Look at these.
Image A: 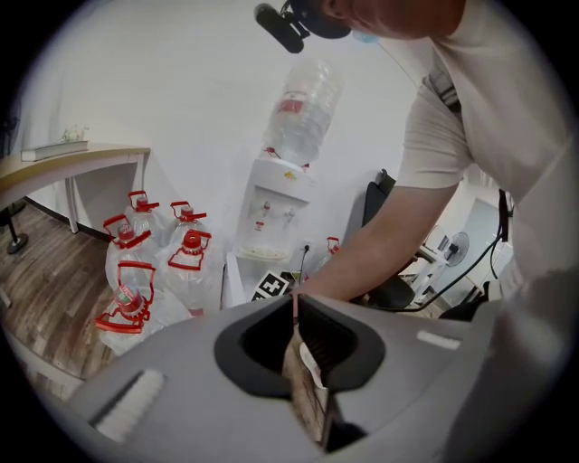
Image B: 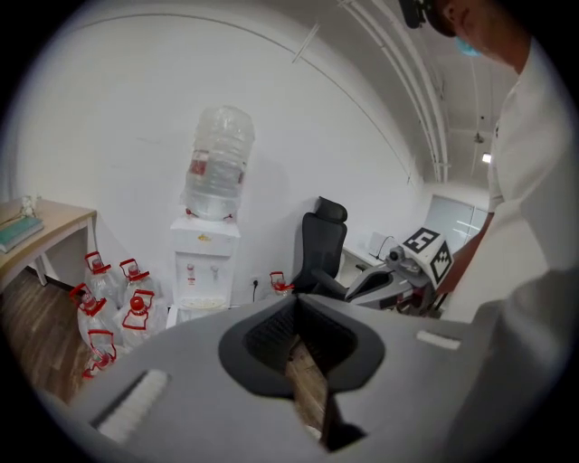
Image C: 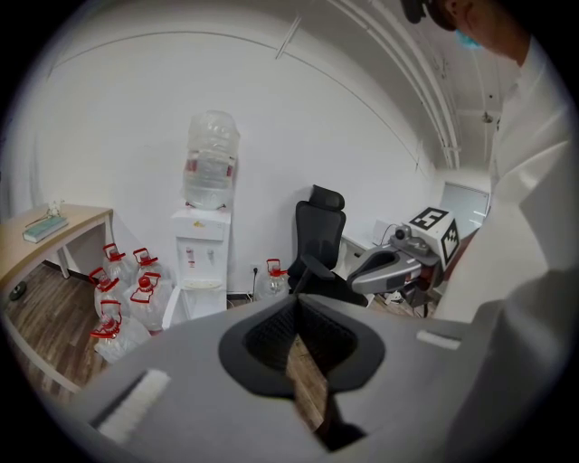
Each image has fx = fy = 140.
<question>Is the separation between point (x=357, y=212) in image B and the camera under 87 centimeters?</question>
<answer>Nope</answer>
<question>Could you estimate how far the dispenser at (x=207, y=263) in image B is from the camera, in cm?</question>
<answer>Approx. 56.4 centimeters</answer>
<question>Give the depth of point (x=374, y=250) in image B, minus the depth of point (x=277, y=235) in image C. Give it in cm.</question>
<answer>19.5 centimeters</answer>
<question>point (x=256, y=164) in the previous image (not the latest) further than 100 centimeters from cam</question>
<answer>Nope</answer>
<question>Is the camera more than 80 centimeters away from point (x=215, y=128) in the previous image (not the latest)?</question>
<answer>Nope</answer>
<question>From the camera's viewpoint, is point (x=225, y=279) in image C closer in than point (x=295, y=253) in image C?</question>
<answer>Yep</answer>
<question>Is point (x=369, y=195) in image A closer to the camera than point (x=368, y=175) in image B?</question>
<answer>Yep</answer>
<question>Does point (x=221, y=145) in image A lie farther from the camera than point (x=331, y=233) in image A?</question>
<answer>Nope</answer>
